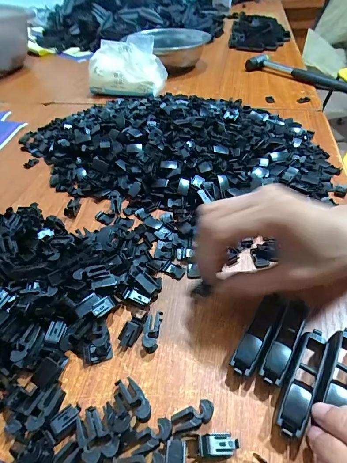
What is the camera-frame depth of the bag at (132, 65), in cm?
53.7
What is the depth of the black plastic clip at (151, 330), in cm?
21.5
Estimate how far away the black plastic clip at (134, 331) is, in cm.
21.8
